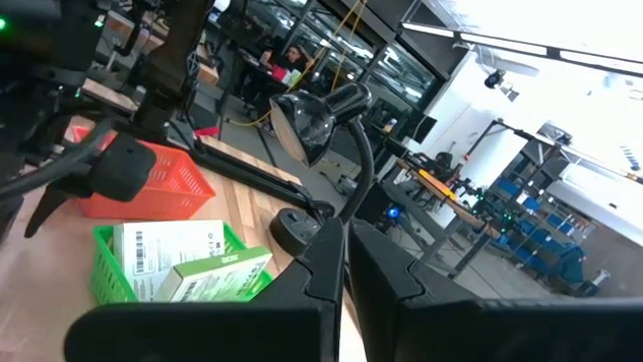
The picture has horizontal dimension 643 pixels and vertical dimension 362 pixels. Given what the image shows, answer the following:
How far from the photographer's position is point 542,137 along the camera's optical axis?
393.6 cm

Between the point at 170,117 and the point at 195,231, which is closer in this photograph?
the point at 195,231

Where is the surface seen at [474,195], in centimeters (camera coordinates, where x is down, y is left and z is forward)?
(14.9, -156.5, 335.7)

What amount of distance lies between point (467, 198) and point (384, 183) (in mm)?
868

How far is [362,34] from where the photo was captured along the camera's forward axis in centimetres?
413.7

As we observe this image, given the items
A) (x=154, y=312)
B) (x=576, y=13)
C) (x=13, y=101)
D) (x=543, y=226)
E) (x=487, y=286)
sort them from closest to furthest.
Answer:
(x=154, y=312) < (x=13, y=101) < (x=576, y=13) < (x=487, y=286) < (x=543, y=226)

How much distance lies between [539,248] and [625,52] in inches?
103.19

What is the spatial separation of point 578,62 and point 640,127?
1.636 m

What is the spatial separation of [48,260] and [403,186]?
3628mm

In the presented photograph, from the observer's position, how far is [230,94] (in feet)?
11.674

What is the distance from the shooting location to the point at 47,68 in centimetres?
20.2

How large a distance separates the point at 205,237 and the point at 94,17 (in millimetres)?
219

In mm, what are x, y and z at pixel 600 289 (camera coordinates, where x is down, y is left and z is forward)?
(1253, -3235, 3789)

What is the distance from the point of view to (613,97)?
339.6 cm

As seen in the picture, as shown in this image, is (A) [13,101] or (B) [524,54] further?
(B) [524,54]

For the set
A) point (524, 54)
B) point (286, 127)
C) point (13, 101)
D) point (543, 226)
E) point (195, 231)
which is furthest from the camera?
point (543, 226)

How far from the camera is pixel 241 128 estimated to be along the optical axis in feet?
11.463

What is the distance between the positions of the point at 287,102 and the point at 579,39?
10.877 feet

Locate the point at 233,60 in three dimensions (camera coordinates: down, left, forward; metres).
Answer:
(-1.297, 0.951, 3.532)

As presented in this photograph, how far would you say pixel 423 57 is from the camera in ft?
14.421

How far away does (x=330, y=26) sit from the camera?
13.042 feet

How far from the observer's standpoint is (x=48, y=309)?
25.8 centimetres
